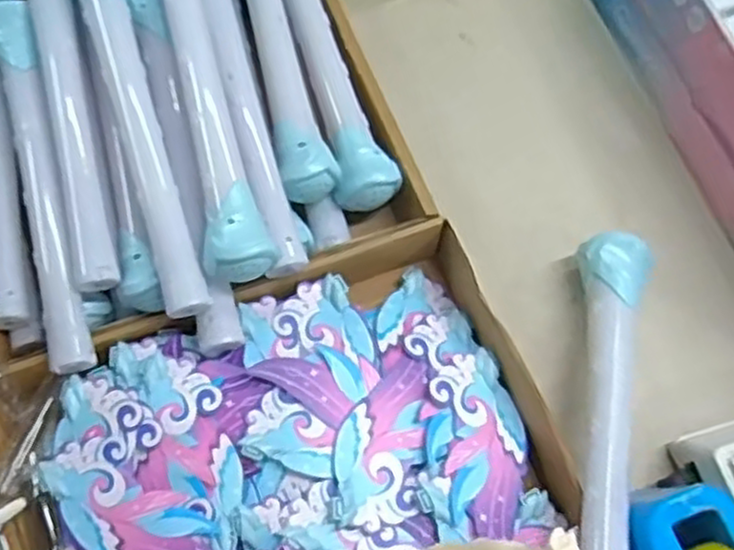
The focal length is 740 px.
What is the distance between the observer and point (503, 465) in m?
0.56

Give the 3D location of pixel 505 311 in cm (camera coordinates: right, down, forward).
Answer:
(11.4, 3.3, 65.5)

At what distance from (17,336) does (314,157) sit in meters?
0.28

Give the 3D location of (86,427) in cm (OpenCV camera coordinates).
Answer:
(-20.7, 11.2, 51.5)

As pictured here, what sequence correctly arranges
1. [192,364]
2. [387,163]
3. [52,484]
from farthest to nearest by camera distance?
[387,163] > [192,364] > [52,484]

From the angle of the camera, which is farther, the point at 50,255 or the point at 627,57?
the point at 627,57

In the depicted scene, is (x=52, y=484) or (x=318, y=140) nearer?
(x=52, y=484)

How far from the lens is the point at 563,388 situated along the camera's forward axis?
606mm

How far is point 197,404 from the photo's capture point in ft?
1.76

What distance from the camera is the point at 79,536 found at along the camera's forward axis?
1.585 feet

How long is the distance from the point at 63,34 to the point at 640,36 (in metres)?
0.49

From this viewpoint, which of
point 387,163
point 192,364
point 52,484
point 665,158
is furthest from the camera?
point 665,158

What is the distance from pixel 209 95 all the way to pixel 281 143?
0.230 ft

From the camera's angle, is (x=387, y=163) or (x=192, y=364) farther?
(x=387, y=163)

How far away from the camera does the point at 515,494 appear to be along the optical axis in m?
0.55

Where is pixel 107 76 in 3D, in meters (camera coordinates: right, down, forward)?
(-0.197, -0.149, 0.549)

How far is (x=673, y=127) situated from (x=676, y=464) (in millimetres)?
295

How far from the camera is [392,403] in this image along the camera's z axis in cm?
56.3

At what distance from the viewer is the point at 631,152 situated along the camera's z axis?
70.9cm

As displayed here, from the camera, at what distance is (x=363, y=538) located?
1.708 ft

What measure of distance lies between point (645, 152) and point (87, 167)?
483mm

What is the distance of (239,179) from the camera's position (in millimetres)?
539

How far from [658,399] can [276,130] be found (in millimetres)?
372
